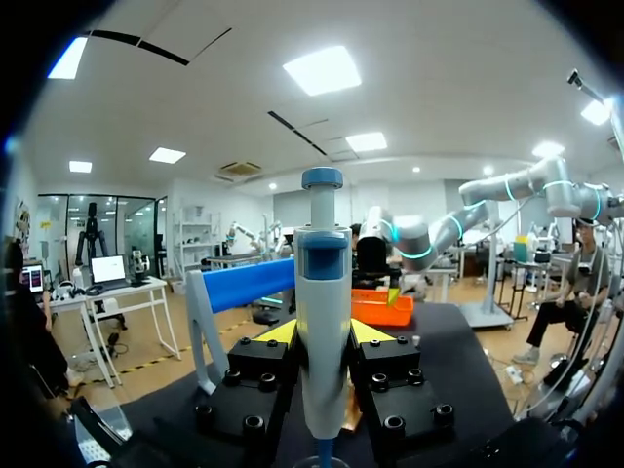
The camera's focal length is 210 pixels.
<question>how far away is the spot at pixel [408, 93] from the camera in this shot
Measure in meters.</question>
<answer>1.697 m</answer>
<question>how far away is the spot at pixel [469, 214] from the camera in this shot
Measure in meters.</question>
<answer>0.637 m</answer>
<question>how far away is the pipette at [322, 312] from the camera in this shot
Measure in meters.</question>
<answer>0.090 m</answer>
